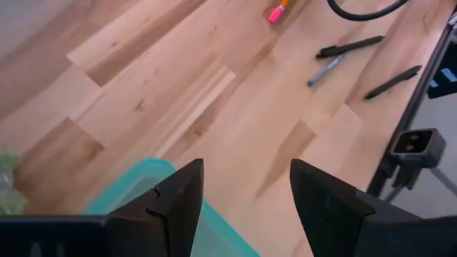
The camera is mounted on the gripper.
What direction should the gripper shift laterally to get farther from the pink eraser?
left
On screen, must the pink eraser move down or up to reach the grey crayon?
down
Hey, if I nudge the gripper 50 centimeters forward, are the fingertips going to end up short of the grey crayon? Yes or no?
No
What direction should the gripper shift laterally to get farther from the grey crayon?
left
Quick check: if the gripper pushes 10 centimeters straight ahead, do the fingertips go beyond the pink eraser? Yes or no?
No
